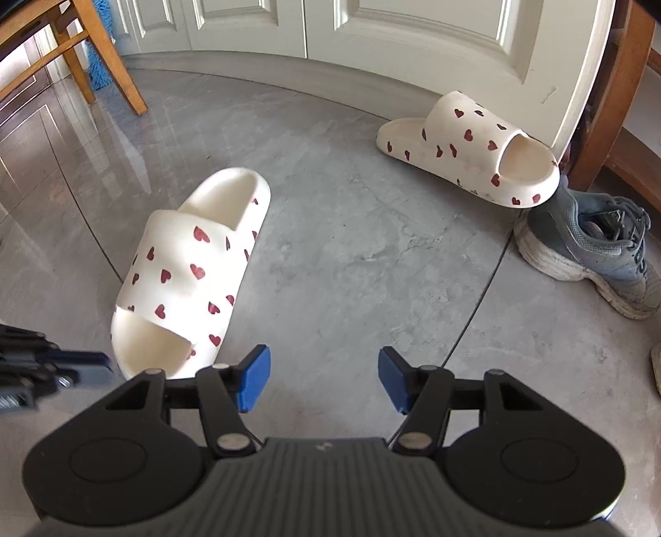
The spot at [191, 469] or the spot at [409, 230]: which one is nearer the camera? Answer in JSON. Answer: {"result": "spot at [191, 469]"}
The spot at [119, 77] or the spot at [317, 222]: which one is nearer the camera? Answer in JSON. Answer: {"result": "spot at [317, 222]"}
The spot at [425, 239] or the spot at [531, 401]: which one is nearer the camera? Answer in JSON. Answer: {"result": "spot at [531, 401]"}
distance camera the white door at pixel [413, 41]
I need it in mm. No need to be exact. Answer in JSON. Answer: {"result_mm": 293}
